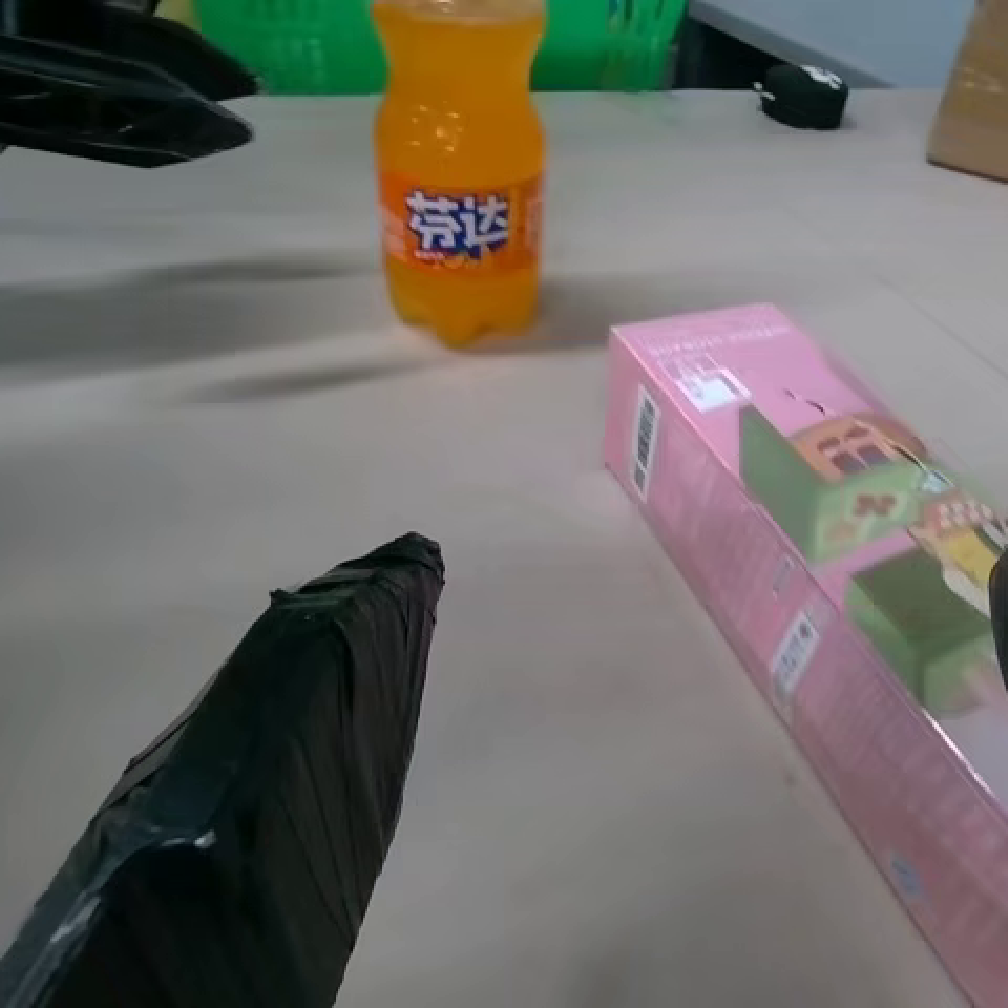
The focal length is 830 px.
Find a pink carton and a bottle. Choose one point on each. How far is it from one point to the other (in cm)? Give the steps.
Pink carton: at (828, 540), depth ≈ 18.9 cm
Bottle: at (458, 124), depth ≈ 27.8 cm
Difference in the image plane ≈ 17.2 cm
Depth difference = 27.8 − 18.9 = 8.9 cm
Distance = √(difference in the image plane² + depth difference²) = √(17.2² + 8.9²) = 19.4 cm
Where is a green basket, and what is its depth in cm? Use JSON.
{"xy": [309, 47], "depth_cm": 57.2}
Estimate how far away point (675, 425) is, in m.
0.228
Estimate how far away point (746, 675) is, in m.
0.218
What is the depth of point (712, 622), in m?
0.231
